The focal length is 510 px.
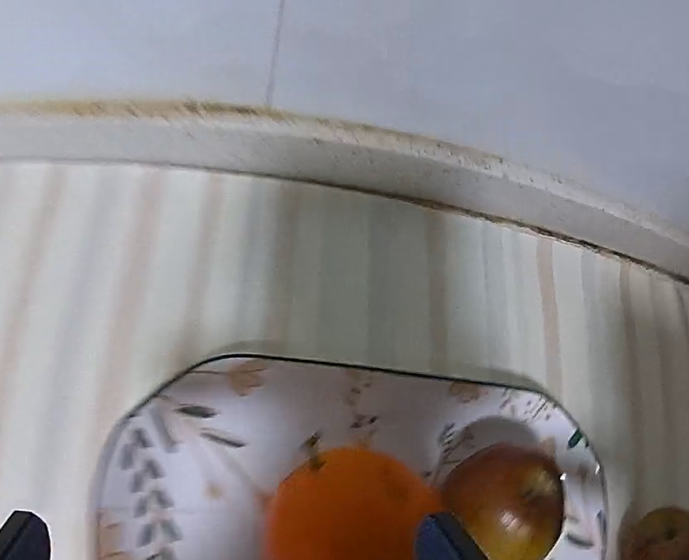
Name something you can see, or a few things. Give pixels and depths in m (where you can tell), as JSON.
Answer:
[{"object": "white ledge", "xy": [145, 137], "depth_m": 0.266}, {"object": "yellowish apple", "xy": [663, 553]}, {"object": "red apple", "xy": [506, 503], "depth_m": 0.197}, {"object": "floral plate", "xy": [178, 474], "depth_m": 0.213}]

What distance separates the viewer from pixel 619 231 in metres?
0.334

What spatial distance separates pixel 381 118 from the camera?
27.6 centimetres

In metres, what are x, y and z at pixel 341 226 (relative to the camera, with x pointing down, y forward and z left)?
(-0.032, 0.301, 0.001)

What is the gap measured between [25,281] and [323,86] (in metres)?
0.195

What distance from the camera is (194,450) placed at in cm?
21.9

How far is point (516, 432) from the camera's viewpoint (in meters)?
0.261

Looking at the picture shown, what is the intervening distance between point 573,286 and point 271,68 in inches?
9.46

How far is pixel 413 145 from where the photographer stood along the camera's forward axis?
287 mm

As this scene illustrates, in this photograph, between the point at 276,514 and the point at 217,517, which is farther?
the point at 217,517

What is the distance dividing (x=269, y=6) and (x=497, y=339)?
22.0 centimetres

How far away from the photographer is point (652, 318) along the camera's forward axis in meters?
0.346

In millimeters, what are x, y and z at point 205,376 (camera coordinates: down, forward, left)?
(44, 221, 63)

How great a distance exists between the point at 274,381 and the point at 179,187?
13.3 cm

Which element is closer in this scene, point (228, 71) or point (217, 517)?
point (217, 517)

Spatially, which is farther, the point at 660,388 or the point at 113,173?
the point at 660,388

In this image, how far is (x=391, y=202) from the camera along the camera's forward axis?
1.039 ft

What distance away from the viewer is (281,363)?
230mm
